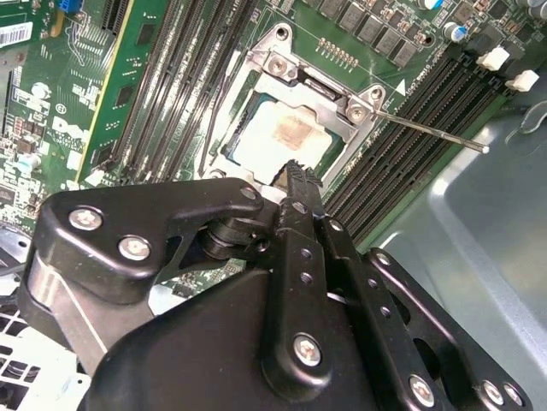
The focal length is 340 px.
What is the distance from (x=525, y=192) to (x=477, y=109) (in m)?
0.049

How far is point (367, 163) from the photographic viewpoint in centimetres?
19.4

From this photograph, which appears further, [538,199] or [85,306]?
[538,199]

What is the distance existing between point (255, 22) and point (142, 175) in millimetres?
101

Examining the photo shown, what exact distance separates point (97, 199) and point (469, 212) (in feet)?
0.570

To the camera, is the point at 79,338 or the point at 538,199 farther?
the point at 538,199

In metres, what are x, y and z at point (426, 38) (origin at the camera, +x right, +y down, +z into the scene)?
(0.073, -0.077, 0.157)

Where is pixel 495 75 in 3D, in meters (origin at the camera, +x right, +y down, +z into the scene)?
(0.103, -0.059, 0.155)

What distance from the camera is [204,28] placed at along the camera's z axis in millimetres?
153

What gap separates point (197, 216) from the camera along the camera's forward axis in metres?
0.092

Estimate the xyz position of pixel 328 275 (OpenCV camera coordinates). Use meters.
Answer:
(0.018, 0.022, 0.105)

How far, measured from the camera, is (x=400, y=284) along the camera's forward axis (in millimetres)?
108

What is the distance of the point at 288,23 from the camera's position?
154 millimetres

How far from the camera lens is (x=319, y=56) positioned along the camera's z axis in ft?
0.532

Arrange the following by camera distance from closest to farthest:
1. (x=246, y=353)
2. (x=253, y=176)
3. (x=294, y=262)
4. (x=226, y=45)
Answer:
(x=246, y=353) < (x=294, y=262) < (x=226, y=45) < (x=253, y=176)

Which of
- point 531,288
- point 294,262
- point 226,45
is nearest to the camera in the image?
point 294,262

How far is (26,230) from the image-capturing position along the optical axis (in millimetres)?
221

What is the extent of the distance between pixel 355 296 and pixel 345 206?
0.126 m

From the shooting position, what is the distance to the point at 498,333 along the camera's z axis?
13.5 centimetres

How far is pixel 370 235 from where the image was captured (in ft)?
0.733

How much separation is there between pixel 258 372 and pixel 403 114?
0.516 ft

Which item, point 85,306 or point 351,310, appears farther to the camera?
point 351,310
